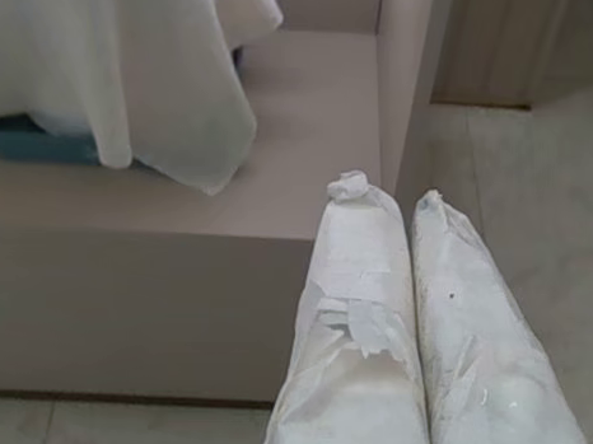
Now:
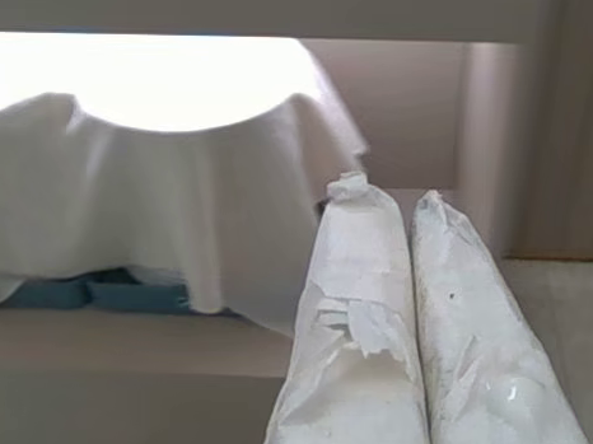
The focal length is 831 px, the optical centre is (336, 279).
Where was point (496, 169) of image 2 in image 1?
[423, 26]
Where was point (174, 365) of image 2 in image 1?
[83, 220]
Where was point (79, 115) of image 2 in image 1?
out of view
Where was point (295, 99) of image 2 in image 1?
out of view
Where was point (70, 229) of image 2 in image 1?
out of view
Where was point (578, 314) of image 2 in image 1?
[497, 163]
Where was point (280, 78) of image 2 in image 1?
out of view
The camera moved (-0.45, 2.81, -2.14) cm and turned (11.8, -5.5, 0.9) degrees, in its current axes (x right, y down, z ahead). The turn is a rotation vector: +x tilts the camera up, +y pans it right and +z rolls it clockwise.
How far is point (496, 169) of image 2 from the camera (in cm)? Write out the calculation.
In image 1: (423, 26)
Lens distortion: small
Without the rotation = (423, 26) rotated by (-11.8, 5.5, -0.9) degrees = (497, 200)
Parallax in y = 200 - 169 = 31 px
Pixels from centre = 200 - 279 = -79 px
Depth = (focal length * move down - pixels from centre * move ahead) / parallax = (831 * 2.81 - (-79) * (-2.14)) / 31 = (2335.11 - 169.06) / 31 = 2166.05 / 31 = 69.9 cm
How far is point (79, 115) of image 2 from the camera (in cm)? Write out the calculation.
In image 1: out of view, so can't triangulate
Depth by eye ~ 81.0 cm
